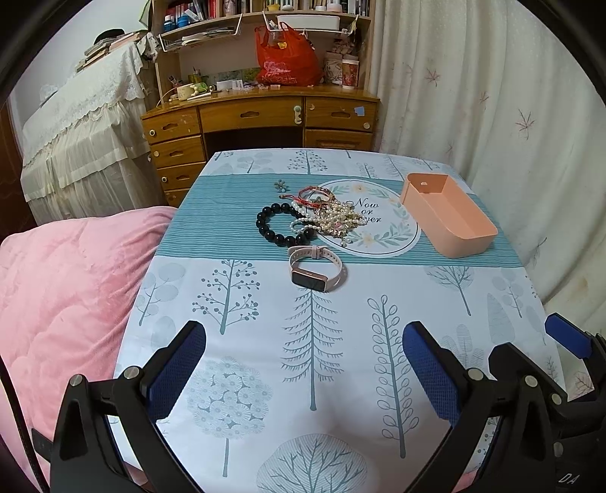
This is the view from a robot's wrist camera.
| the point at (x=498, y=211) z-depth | 15.0 in |
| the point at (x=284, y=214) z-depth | 14.6 in |
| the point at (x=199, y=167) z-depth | 42.7 in |
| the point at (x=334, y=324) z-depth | 9.8 in |
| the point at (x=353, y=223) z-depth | 14.0 in |
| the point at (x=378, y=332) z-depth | 9.5 in |
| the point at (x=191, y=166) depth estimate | 42.3 in |
